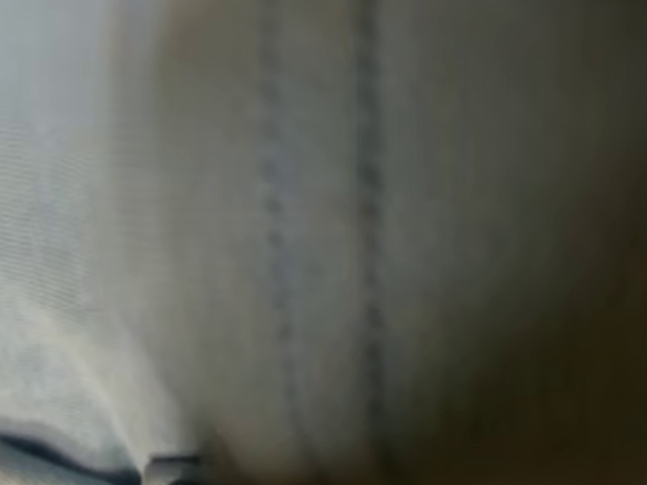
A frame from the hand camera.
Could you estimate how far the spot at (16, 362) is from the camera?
3.7 in

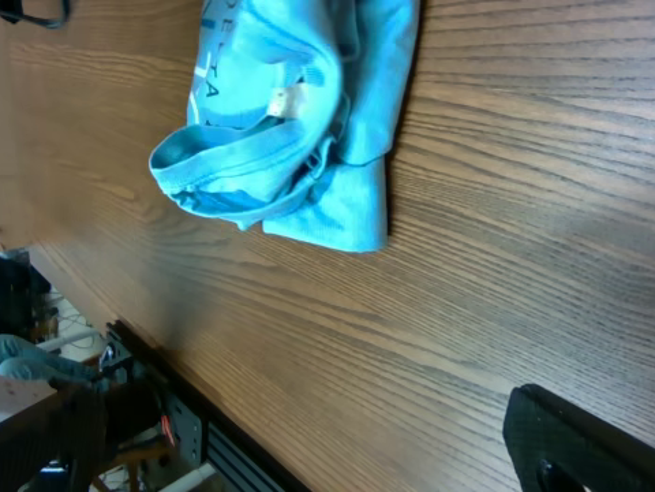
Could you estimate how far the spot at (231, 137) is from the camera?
12.1 in

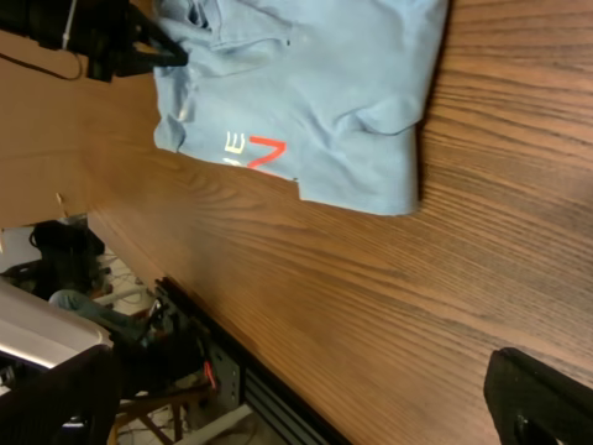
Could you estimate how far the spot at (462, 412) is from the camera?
12.0 in

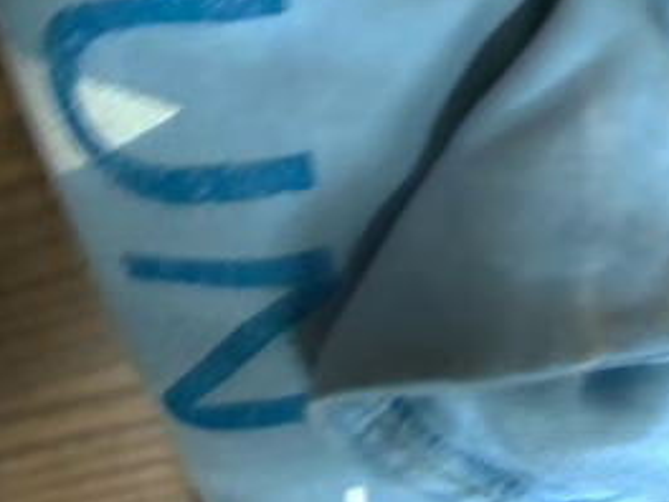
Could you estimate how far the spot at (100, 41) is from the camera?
4.3 in

